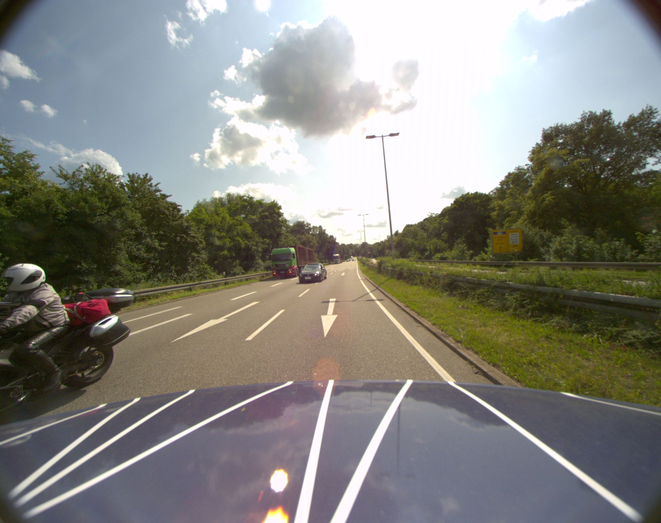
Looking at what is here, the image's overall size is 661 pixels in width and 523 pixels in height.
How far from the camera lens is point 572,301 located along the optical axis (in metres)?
3.91

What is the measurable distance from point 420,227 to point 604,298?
7904cm

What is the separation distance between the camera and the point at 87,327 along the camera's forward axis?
9.94 ft

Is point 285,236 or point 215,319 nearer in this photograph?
point 215,319

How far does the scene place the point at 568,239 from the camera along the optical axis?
1837cm

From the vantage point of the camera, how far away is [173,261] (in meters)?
18.0

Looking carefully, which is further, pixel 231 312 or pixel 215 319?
pixel 231 312

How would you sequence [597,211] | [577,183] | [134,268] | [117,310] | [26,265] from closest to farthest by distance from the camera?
[117,310] < [26,265] < [134,268] < [597,211] < [577,183]

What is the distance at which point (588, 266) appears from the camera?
1348 cm

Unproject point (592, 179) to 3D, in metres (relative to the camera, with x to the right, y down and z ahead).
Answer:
(28.71, -9.26, 25.52)

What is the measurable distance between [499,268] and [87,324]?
25.9m

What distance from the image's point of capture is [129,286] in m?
13.9

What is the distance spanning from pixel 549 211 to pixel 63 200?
4003cm

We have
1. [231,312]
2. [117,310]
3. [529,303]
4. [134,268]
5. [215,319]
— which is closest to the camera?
[117,310]

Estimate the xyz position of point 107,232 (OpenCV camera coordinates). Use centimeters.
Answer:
(-1218, -173, 1263)

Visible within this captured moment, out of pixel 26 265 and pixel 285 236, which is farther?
pixel 285 236

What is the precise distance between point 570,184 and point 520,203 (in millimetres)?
13028

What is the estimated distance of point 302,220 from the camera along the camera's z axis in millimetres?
72714

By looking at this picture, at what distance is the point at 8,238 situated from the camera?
29.9 ft

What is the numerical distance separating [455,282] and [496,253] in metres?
18.4

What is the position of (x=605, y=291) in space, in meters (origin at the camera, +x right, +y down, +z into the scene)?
(4.59, 0.46, 3.90)

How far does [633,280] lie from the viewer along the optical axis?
1105 cm

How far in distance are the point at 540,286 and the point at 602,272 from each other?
54.0 feet
